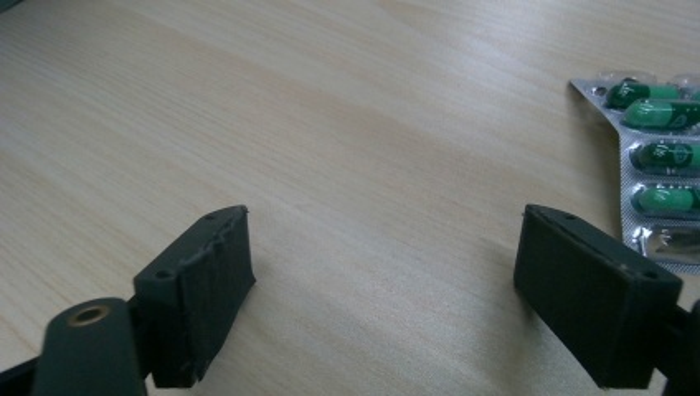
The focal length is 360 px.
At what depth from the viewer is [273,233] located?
0.12 m

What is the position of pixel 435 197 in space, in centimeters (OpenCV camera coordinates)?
(2.9, 0.0, 12.2)

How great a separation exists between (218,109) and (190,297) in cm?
9.7

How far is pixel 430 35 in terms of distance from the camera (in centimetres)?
16.1

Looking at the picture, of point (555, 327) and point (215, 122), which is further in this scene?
point (215, 122)

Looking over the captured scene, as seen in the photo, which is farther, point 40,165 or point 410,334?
point 40,165

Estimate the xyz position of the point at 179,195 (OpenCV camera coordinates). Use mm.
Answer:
(-58, -1, 122)

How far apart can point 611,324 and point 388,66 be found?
0.12 metres

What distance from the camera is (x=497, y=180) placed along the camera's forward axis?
0.409 ft

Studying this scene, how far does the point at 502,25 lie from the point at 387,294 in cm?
13.7

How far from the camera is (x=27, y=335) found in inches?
3.96

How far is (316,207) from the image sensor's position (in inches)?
4.72

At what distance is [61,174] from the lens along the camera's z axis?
0.13 metres

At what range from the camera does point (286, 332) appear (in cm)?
10.1

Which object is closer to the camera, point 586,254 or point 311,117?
point 586,254

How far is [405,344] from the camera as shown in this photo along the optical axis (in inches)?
3.91

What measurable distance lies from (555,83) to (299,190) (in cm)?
11.4
